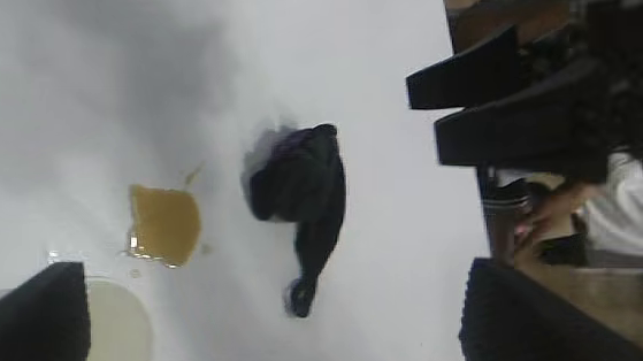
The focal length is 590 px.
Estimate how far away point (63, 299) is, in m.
0.109
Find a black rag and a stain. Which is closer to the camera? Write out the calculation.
Black rag: at (299, 189), depth ≈ 39.8 cm
Stain: at (166, 229), depth ≈ 34.6 cm
Depths: 34.6 < 39.8
Closer: stain
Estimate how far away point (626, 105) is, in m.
0.223
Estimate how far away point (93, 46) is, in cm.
32.0
